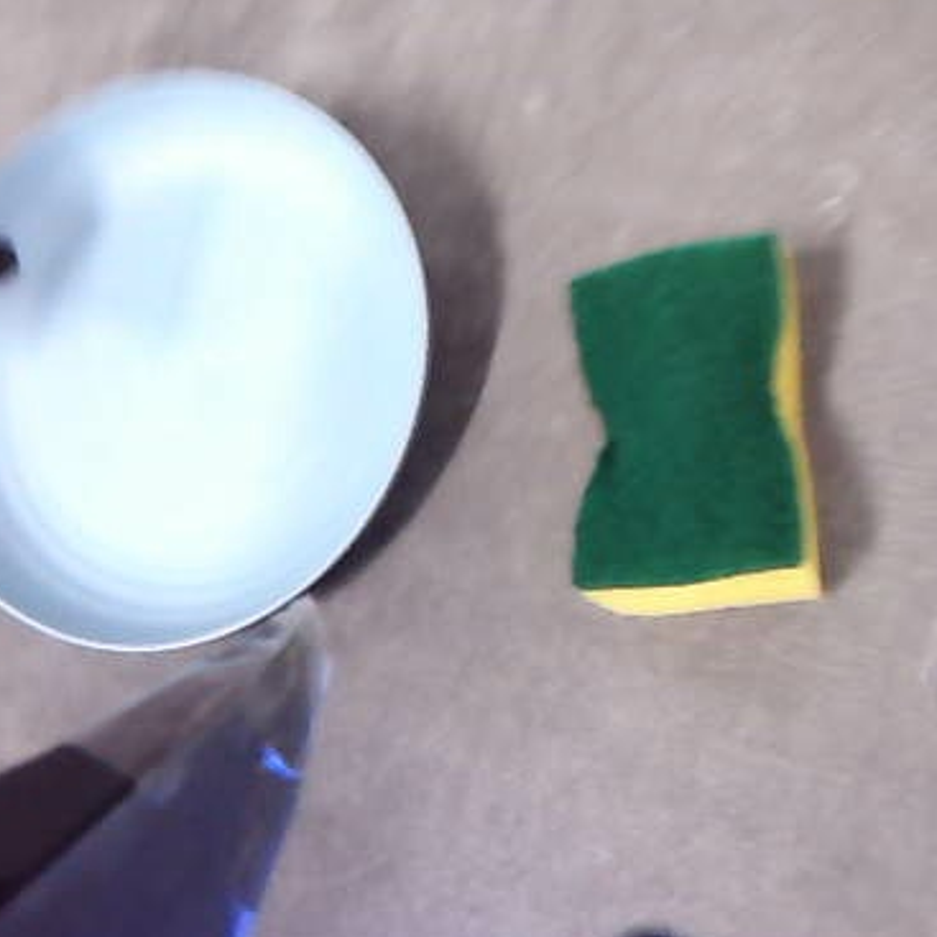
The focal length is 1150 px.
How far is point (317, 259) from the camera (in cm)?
43.6
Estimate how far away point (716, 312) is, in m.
0.321
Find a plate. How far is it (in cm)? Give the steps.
Pixel: (162, 419)
Opposite edges: (41, 629), (299, 101)
Apparent size = √((299 − 41)² + (629 − 101)²) = 588 px
Actual size ≈ 21.0 cm
Distance from the camera = focal length × actual size ÷ apparent size = 1150 × 21.0 ÷ 588 = 41.1 cm
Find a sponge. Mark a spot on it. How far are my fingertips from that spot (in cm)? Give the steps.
Where the fingertips would meet: pixel (632, 639), depth ≈ 13.4 cm
Sponge: pixel (700, 509), depth ≈ 30.6 cm
Ahead = object depth − fingertip depth = 30.6 − 13.4 = 17.2 cm
Right of the fingertips ≈ 1.8 cm
Down from the fingertips ≈ -0.1 cm
Total distance = √(ahead² + right² + down²) = √(17.2² + 1.8² + (-0.1)²) = 17.3 cm
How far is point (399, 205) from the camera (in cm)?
40.7
